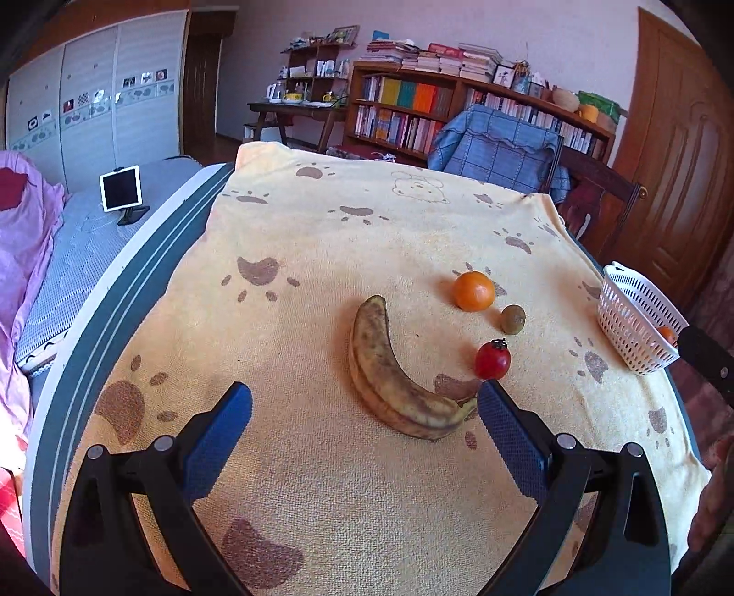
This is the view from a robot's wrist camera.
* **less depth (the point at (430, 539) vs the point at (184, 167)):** point at (430, 539)
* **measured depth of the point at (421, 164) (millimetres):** 1407
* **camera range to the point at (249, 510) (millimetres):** 110
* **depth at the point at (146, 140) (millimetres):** 2024
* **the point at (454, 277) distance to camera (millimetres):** 290
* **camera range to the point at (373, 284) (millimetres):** 258
